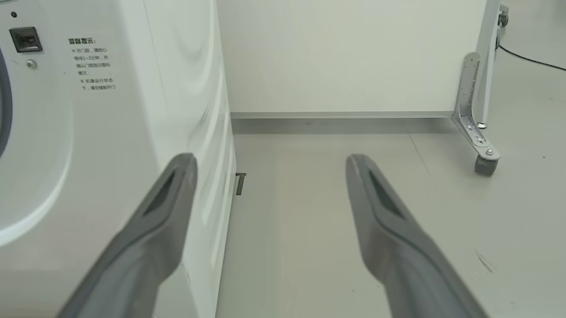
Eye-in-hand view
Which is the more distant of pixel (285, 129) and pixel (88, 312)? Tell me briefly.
Probably pixel (285, 129).
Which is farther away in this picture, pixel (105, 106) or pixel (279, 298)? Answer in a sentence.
My answer is pixel (279, 298).
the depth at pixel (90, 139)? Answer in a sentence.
The depth is 12.9 in.
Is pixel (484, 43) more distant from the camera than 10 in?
yes
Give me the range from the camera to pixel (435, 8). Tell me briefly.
Somewhere near 32.2 in.
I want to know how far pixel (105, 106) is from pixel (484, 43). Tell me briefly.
Estimated: 33.0 in.
